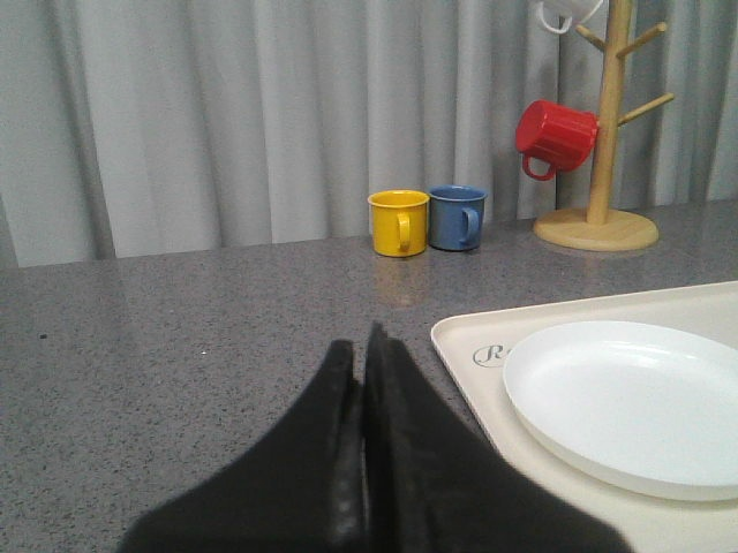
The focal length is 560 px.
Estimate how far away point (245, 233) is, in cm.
76.7
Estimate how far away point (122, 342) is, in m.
0.518
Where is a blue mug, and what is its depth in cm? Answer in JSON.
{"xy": [457, 206], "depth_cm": 67.9}
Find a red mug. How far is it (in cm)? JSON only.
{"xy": [555, 133], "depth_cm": 65.9}
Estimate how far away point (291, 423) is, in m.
0.084
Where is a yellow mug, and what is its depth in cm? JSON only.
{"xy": [398, 210], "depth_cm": 66.5}
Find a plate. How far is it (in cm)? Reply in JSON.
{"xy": [631, 402], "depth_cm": 39.4}
